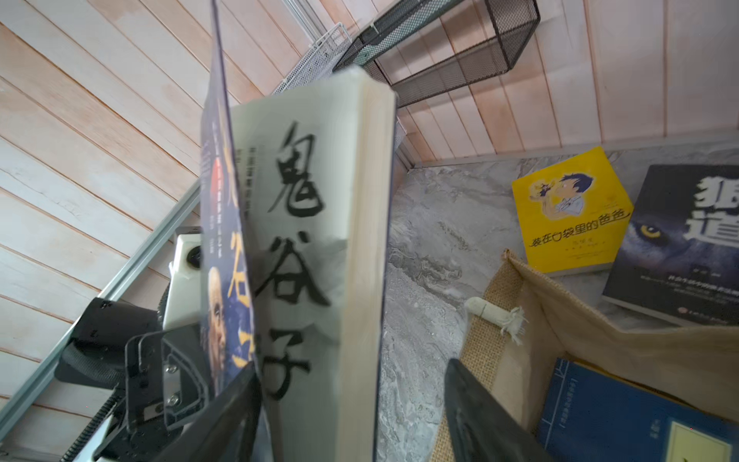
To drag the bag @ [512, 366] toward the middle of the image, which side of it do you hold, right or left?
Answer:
left
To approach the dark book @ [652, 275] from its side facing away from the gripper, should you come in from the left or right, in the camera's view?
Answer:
right
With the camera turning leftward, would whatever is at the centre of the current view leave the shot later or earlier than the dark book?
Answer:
later
